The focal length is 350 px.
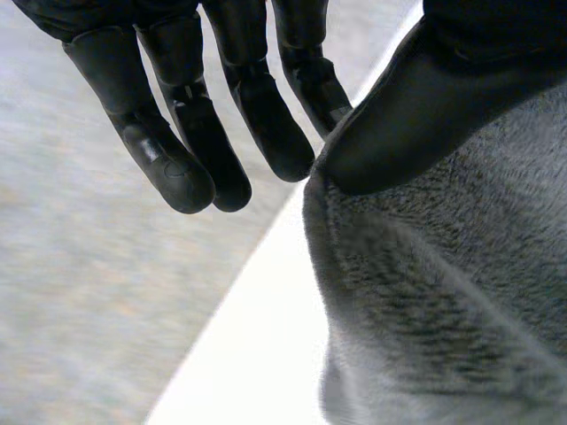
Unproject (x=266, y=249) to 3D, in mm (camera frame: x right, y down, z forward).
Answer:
(-34, 64, 659)

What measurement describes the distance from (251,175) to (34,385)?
51.6 centimetres

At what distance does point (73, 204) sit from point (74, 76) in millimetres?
218

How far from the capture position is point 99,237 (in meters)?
0.60

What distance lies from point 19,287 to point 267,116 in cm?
61.1

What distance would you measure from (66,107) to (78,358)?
16.80 inches

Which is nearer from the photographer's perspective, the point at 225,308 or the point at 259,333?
the point at 259,333

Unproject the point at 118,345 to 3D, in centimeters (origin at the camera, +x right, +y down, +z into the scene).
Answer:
(-29.4, 23.1, 61.2)

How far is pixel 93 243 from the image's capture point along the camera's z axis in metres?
0.60

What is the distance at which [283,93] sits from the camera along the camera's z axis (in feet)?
2.38

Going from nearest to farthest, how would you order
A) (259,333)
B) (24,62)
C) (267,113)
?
(267,113) < (259,333) < (24,62)

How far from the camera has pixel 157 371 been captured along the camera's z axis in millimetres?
635

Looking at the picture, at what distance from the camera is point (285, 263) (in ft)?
1.77

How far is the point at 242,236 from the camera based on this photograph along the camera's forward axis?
2.272 ft

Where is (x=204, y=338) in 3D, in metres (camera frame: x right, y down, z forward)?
(-0.148, 0.227, 0.638)

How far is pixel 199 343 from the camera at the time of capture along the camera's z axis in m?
0.64

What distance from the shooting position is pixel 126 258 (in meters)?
0.62

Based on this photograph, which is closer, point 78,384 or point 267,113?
point 267,113

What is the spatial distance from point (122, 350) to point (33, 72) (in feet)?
1.61

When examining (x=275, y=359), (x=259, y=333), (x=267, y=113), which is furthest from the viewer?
(x=259, y=333)

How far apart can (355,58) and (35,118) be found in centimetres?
64.2

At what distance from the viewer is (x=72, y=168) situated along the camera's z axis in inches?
23.00

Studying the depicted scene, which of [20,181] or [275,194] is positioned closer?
[20,181]
